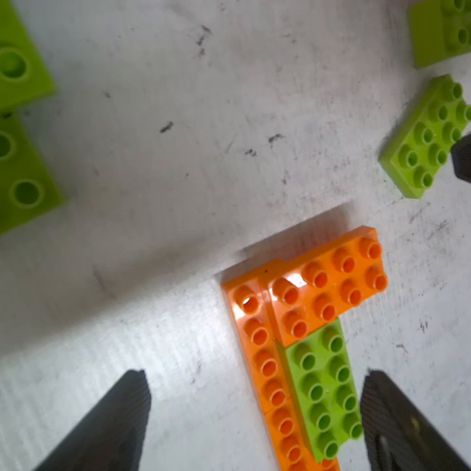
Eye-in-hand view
Poking the small green square brick at <448, 31> so it drifts away from the lime brick at <316, 359>: left or right side, as the camera sees it? Answer: left
A point further along the ray from the lime brick at <316, 359> past the small green square brick at <448, 31> lies on which side of the small green square brick at <448, 31>, left or right? Answer: right
